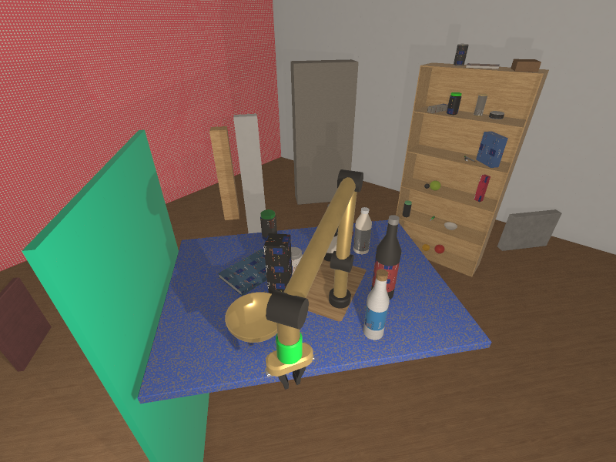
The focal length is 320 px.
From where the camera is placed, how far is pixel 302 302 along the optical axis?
1.812 ft

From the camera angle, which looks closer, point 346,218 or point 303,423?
point 346,218

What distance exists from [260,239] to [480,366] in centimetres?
151.4

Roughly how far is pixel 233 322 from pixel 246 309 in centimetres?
6.0

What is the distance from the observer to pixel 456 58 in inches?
81.89

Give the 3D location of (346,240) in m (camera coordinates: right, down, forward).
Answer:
(0.110, 0.028, 0.934)

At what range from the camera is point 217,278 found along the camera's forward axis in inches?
46.50

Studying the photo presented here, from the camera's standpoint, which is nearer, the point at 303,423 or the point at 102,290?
the point at 102,290

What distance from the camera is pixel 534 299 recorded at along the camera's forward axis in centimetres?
233.8

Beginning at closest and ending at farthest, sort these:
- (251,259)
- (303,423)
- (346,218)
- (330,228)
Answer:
(330,228)
(346,218)
(251,259)
(303,423)

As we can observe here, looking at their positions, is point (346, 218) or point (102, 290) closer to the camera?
point (102, 290)

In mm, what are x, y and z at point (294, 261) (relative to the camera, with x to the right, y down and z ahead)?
(-46, 104, 1107)

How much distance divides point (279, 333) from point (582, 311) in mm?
2590

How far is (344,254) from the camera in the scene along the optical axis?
3.128 feet

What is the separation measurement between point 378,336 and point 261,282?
0.445 metres

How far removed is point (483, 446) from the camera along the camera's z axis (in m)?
1.535

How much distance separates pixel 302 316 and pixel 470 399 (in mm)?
1640

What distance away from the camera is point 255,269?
3.919 feet

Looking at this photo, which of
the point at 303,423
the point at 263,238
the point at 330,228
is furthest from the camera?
the point at 303,423

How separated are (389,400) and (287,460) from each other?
59.7 cm

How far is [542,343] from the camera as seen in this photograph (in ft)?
6.646

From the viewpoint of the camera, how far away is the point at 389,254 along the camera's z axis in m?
0.977

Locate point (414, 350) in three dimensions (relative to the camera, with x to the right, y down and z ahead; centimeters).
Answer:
(30.2, 33.9, 91.5)
